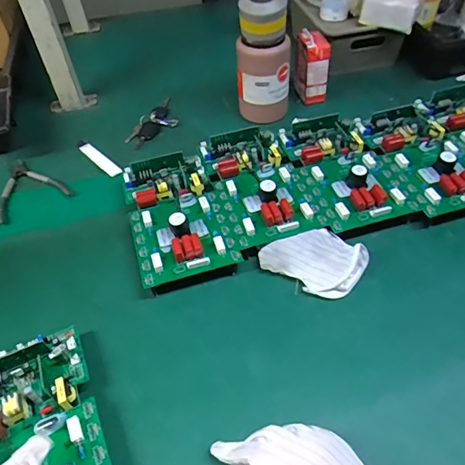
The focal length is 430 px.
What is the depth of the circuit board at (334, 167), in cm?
63.4
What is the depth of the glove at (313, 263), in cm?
55.0
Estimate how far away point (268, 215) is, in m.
0.60
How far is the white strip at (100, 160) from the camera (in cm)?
73.4
